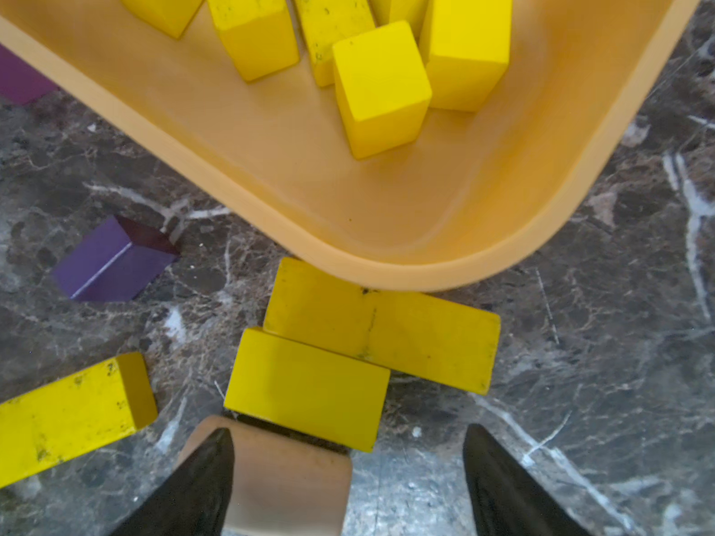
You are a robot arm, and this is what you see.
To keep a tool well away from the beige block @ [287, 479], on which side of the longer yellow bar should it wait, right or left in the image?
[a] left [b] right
[b]
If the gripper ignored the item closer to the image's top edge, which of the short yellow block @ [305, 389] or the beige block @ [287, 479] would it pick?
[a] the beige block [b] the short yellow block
[a]
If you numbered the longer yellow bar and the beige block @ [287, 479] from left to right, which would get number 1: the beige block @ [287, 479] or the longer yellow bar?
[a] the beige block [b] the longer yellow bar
[a]
